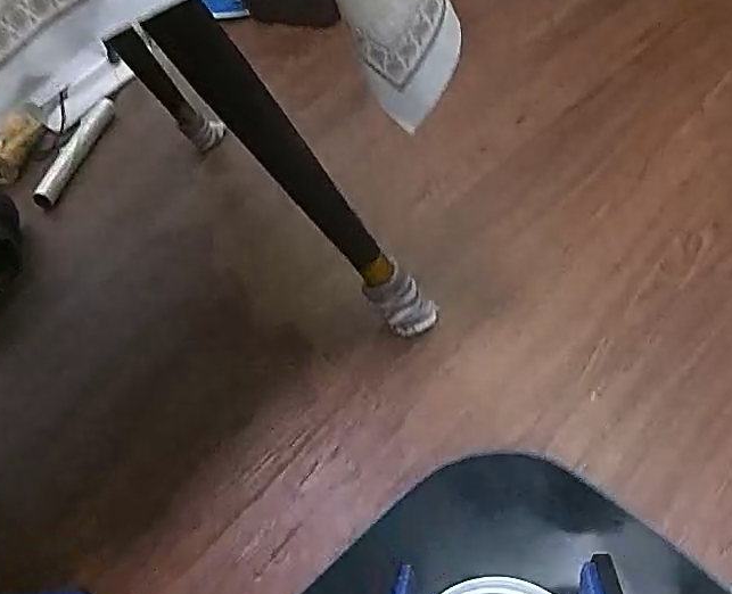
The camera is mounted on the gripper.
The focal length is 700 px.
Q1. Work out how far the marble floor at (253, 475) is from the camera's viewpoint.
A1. Not visible

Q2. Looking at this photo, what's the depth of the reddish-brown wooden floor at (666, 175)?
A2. 73.9 centimeters

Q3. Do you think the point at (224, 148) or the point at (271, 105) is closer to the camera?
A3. The point at (271, 105)

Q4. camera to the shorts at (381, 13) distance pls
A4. Not in view

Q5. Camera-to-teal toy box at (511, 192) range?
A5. Can't see any teal toy box

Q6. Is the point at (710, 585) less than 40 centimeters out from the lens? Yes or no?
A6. Yes

